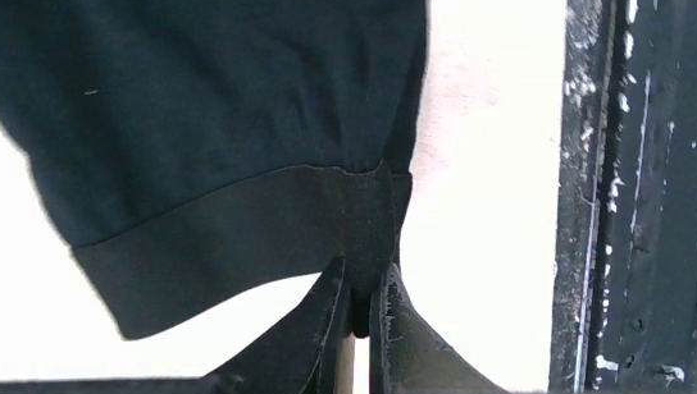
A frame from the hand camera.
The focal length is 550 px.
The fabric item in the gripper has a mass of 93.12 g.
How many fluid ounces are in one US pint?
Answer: 16 US fluid ounces
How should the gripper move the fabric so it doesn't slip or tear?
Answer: Keep a firm pinch and lift slowly.
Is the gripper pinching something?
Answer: Yes, part of a fabric item.
Depth of the point at x=388, y=337 from the viewer?
Answer: Around 91 mm.
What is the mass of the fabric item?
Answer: 93.12 g
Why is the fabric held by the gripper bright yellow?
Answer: The fabric isn't bright yellow; it is very dark, close to black.
